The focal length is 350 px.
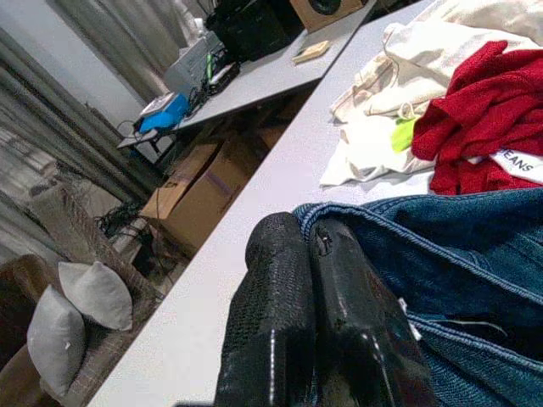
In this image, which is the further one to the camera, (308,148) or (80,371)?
(80,371)

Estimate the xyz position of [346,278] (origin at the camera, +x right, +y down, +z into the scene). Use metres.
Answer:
(0.014, 0.014, 0.065)

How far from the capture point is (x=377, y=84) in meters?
0.530

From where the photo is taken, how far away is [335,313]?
0.060 meters

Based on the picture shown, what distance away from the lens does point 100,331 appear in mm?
1083

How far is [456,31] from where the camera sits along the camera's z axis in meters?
0.408

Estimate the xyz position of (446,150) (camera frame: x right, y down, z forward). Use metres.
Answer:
(0.173, -0.055, 0.341)

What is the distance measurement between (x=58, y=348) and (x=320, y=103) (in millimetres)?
998

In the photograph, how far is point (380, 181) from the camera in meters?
0.431

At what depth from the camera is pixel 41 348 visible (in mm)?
1004

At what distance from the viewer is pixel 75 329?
3.359ft

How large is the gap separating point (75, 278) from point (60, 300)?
7.7 cm

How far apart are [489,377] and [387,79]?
48.8 centimetres

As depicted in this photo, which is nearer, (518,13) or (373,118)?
(518,13)

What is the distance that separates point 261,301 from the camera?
6.1cm

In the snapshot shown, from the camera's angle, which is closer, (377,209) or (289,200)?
(377,209)

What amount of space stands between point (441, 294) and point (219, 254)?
46.0cm
